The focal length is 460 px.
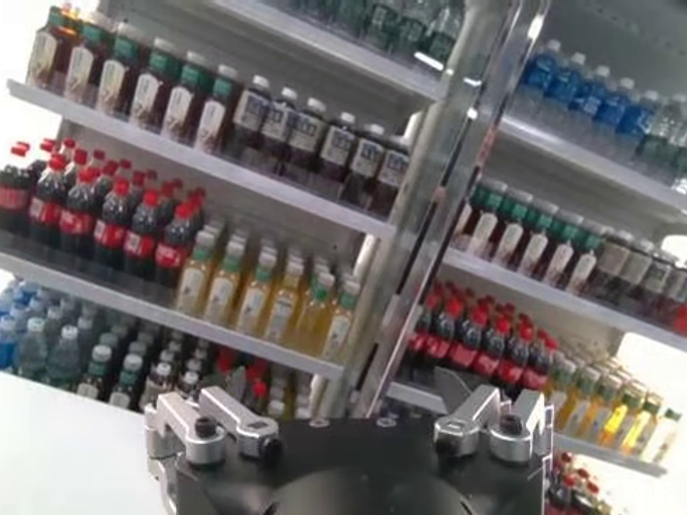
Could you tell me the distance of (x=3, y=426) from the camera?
439mm

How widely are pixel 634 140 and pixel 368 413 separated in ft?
3.19

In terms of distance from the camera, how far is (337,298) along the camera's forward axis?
1.12 m

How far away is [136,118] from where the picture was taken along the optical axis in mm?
990

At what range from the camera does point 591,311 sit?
122.3 cm

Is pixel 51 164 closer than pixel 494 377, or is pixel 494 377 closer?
pixel 51 164

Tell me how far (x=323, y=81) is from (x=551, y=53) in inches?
22.90

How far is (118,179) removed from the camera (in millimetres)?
1023

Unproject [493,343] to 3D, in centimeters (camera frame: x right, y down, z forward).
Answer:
(38.1, 22.0, 119.2)

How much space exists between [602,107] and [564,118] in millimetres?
102

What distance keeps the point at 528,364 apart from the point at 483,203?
441 mm

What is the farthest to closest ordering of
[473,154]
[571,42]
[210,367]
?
[571,42]
[210,367]
[473,154]

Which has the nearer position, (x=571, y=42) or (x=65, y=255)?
(x=65, y=255)

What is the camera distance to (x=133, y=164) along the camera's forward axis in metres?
1.25

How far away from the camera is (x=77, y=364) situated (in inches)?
40.56

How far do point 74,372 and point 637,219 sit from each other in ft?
5.70

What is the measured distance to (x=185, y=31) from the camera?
1.24 meters

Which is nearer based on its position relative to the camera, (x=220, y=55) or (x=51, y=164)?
(x=51, y=164)

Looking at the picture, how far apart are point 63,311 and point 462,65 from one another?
1121mm

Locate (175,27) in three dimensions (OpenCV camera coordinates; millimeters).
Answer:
(-461, -630, 1235)

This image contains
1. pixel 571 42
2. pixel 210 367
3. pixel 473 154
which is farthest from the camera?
pixel 571 42

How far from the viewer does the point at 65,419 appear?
0.48 meters

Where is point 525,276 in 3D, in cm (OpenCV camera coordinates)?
(46.6, 4.9, 120.6)
